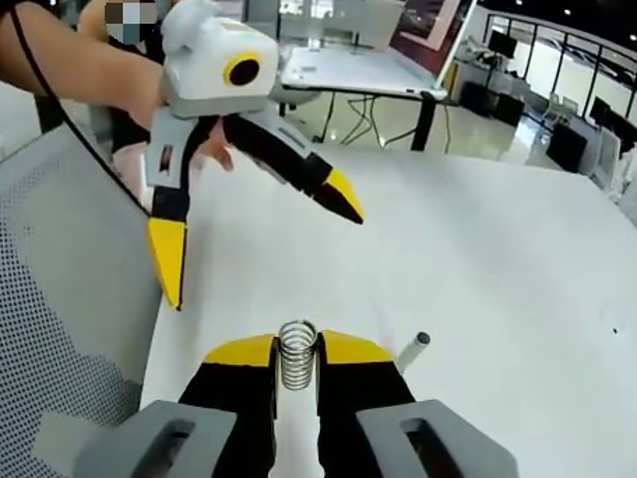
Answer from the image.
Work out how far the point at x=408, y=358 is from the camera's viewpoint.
Roughly 0.204 meters.

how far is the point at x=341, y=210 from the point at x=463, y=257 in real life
Roughly 0.207 meters.

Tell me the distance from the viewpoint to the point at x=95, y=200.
Roughly 0.195 meters.

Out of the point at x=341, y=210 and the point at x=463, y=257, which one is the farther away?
The point at x=463, y=257.

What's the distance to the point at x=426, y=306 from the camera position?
Roughly 0.287 meters.

